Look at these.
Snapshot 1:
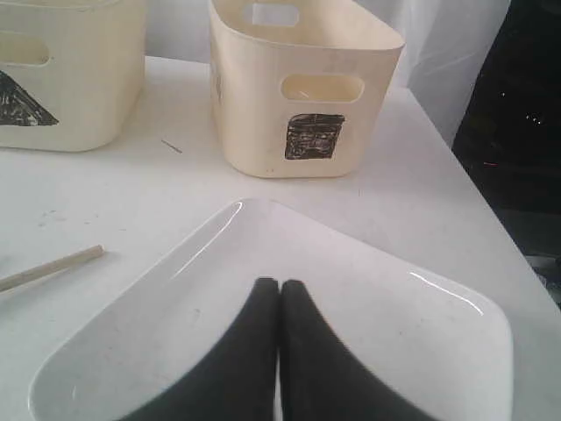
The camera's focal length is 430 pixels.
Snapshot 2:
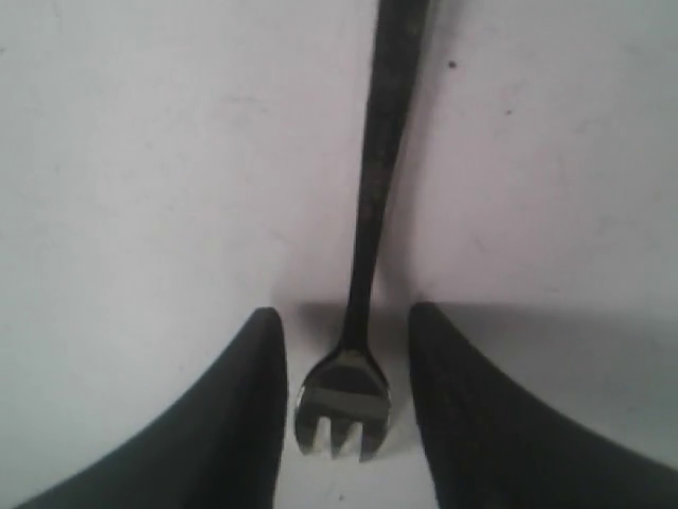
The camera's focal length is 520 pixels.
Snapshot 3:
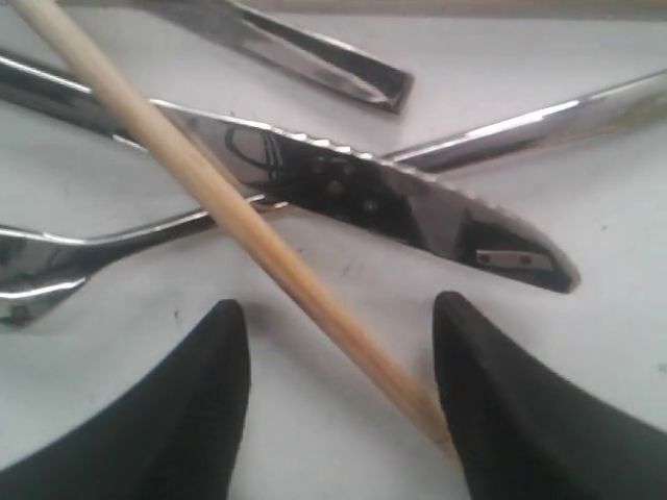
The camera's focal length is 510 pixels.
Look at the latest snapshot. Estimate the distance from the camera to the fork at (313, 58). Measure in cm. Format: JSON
{"value_cm": 11.4}
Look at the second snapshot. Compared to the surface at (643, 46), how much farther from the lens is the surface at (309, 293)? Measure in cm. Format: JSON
{"value_cm": 3.2}
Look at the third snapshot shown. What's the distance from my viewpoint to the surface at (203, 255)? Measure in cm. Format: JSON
{"value_cm": 12.7}
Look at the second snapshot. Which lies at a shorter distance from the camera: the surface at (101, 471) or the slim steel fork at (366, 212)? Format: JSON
{"value": "surface at (101, 471)"}
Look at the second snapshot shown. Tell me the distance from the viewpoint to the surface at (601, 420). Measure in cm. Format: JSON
{"value_cm": 12.8}
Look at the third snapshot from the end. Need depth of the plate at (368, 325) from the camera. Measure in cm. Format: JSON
{"value_cm": 31.5}
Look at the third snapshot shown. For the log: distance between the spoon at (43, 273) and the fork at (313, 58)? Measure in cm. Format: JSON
{"value_cm": 8.0}
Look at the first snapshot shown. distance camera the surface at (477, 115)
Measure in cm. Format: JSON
{"value_cm": 89.3}
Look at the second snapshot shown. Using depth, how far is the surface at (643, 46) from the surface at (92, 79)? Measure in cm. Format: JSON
{"value_cm": 10.0}
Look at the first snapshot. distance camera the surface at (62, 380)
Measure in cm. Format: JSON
{"value_cm": 25.4}
